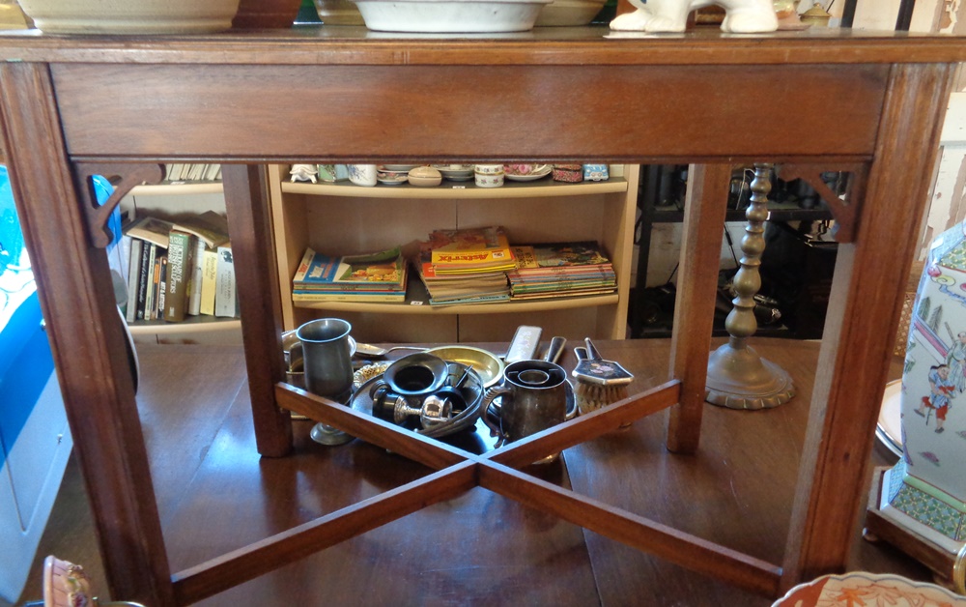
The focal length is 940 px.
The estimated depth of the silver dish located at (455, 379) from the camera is 1.37 metres.
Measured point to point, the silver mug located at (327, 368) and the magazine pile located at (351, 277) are 0.85 metres apart.
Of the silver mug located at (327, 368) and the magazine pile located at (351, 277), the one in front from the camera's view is the silver mug.
